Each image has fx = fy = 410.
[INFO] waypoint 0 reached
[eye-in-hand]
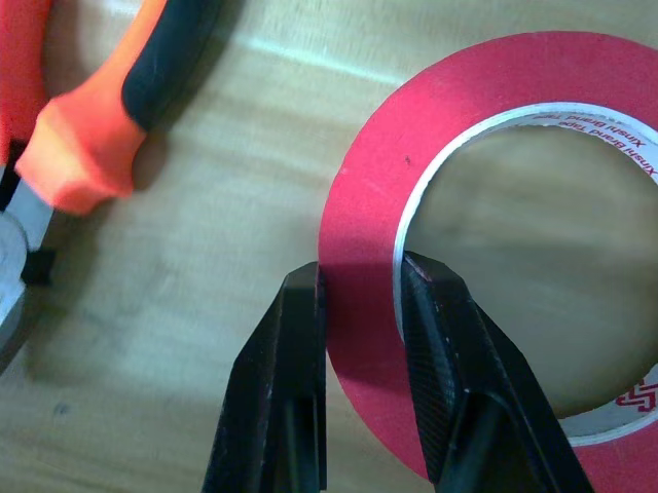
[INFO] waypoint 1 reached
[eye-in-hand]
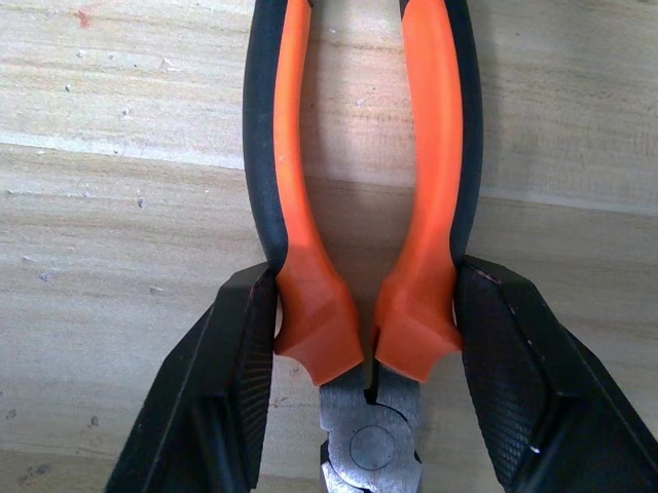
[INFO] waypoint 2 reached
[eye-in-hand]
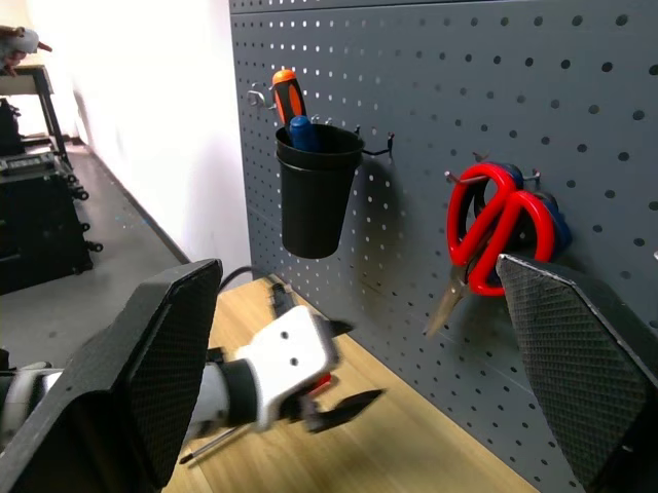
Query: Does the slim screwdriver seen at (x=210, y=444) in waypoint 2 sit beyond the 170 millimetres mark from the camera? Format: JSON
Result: {"estimate": true}
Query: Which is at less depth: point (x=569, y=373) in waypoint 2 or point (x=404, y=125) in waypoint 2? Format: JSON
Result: {"estimate": "point (x=569, y=373) in waypoint 2"}
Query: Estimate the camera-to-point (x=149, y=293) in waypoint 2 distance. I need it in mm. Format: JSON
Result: {"estimate_mm": 76}
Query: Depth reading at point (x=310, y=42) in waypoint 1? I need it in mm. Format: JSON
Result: {"estimate_mm": 102}
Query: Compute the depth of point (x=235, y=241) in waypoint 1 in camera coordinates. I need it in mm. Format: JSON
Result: {"estimate_mm": 102}
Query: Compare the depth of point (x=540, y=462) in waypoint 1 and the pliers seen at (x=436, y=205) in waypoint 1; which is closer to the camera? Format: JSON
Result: {"estimate": "point (x=540, y=462) in waypoint 1"}
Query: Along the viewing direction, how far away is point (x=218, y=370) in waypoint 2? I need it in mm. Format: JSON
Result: {"estimate_mm": 314}
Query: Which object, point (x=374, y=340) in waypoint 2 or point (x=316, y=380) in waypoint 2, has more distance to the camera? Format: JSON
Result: {"estimate": "point (x=374, y=340) in waypoint 2"}
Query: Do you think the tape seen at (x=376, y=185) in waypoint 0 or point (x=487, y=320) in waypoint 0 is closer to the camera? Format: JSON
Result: {"estimate": "point (x=487, y=320) in waypoint 0"}
